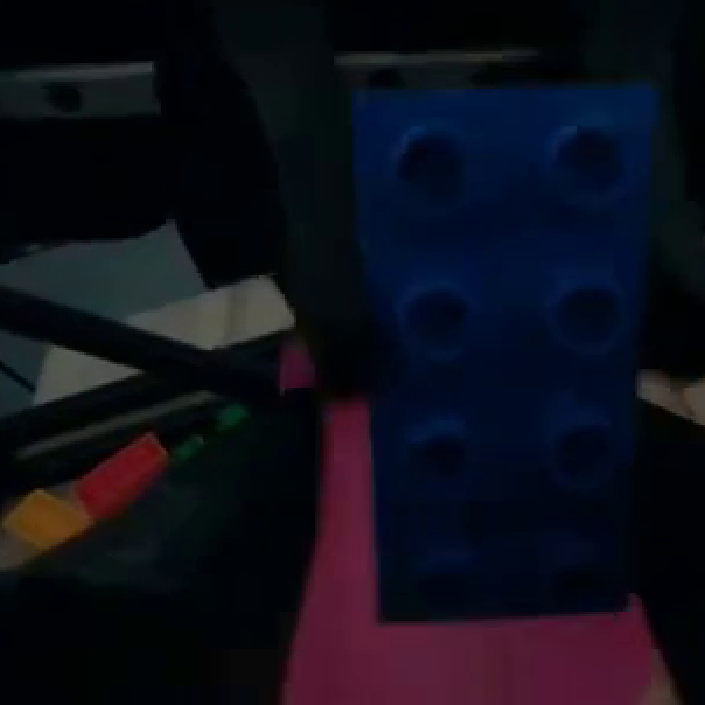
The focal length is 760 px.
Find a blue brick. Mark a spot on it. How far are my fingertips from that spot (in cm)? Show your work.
Where the fingertips would meet: at (472, 419), depth ≈ 10.9 cm
Blue brick: at (500, 171), depth ≈ 8.0 cm
Ahead = object depth - fingertip depth = 8.0 - 10.9 = -2.9 cm
Right of the fingertips ≈ 0.0 cm
Down from the fingertips ≈ -3.1 cm
Distance = sqrt(ahead^2 + right^2 + down^2) = sqrt((-2.9)^2 + 0.0^2 + (-3.1)^2) = 4.2 cm
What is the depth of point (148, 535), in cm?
6.5
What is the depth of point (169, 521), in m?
0.067
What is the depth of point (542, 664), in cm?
38.1
